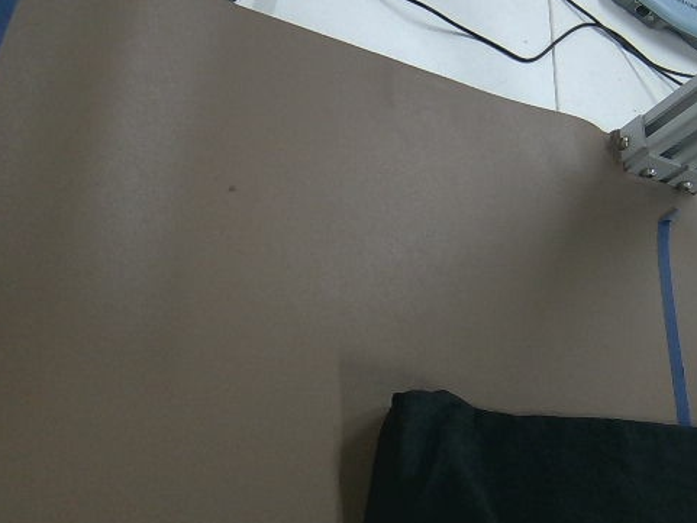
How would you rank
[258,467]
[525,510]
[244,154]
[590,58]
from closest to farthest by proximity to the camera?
[258,467] → [525,510] → [244,154] → [590,58]

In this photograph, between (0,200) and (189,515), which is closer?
(189,515)

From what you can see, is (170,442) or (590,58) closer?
(170,442)

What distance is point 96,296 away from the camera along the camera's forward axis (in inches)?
11.44

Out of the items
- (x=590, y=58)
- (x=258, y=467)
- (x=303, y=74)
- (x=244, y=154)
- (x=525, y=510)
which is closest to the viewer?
(x=258, y=467)

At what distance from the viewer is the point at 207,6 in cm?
37.0

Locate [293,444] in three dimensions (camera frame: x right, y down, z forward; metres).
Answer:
(-0.024, 0.080, 0.297)

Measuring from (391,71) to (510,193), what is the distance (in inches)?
4.01

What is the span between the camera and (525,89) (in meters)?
0.603

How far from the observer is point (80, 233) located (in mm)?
298

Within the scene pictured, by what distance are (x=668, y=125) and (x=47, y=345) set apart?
14.35 inches

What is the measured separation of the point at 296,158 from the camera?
0.354 m

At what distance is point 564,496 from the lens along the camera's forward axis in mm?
328

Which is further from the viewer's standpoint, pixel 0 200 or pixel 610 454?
pixel 610 454

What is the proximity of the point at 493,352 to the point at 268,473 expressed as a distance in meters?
0.134

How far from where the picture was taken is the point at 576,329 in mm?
379

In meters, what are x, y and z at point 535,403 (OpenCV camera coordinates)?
(0.098, 0.075, 0.351)

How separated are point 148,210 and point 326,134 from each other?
0.107 m

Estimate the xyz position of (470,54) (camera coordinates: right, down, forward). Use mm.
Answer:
(108, -184, 593)

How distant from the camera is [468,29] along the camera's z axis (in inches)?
23.75

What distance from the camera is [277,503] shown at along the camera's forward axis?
11.22 inches

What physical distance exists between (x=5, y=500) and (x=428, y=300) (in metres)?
0.205

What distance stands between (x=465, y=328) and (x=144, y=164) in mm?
180
